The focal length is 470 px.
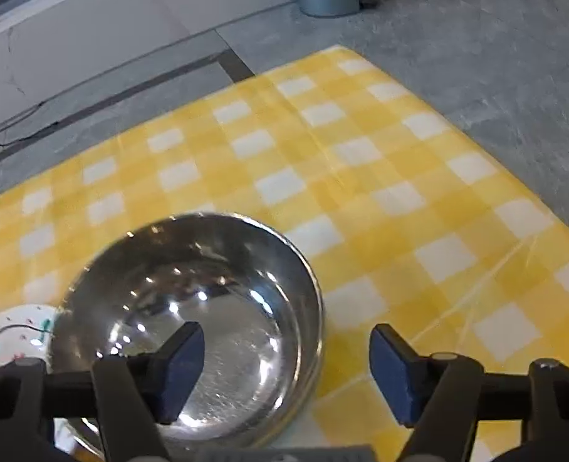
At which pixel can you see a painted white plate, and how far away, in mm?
(0, 338), 274 mm

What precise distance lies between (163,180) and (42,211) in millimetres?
116

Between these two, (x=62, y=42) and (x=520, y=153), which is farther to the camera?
(x=62, y=42)

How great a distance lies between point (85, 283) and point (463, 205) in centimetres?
23.1

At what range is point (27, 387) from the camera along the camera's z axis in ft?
0.248

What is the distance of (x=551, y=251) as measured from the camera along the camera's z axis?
25.5 centimetres

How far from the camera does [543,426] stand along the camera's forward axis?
2.48 inches

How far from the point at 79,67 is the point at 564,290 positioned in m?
1.566

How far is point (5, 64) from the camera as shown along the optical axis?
1285mm

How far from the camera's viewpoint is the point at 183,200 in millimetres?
342

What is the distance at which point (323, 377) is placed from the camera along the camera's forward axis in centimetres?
23.6

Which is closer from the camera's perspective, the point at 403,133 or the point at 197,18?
the point at 403,133

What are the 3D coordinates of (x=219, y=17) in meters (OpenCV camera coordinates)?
(-0.227, -0.735, 1.489)

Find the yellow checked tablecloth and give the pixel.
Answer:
(420, 207)

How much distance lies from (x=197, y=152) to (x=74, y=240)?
12.2 centimetres

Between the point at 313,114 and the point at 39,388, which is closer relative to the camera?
the point at 39,388

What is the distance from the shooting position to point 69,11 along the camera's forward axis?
1273 millimetres

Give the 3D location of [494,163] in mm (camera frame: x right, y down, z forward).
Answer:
(151, -48, 312)

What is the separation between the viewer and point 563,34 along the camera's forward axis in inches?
45.72
